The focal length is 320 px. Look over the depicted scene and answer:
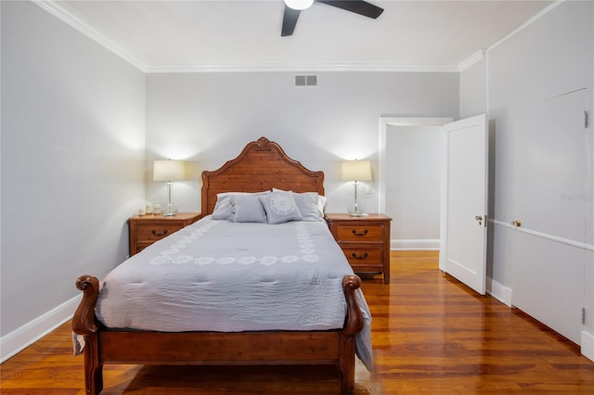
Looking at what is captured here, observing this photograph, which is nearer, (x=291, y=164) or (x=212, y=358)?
(x=212, y=358)

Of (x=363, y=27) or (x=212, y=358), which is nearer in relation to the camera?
(x=212, y=358)

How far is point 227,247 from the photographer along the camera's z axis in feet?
7.63

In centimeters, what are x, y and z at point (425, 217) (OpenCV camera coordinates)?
(217, 34, 542)

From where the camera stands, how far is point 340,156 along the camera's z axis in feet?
13.9

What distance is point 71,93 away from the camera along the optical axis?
9.45ft

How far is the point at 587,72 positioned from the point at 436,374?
2.39 m

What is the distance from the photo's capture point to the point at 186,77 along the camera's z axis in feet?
13.8

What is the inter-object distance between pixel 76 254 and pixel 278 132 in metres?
2.59

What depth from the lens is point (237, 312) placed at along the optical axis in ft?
6.00

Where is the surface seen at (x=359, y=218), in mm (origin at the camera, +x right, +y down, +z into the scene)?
(743, 248, 3811)

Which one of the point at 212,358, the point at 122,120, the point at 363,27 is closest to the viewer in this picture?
the point at 212,358

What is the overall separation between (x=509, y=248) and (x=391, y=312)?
1.37 meters

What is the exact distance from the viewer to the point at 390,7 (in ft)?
8.88

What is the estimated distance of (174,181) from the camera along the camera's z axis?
4.27 metres

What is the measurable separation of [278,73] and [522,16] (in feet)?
8.52

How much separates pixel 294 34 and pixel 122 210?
2735 millimetres

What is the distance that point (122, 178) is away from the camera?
3748mm

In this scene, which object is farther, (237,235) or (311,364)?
(237,235)

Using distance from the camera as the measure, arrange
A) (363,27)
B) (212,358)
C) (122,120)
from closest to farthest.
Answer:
(212,358) → (363,27) → (122,120)

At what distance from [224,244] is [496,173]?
9.44 feet

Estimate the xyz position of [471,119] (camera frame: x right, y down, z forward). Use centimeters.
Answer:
(190, -85, 349)

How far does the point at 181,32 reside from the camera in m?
3.21
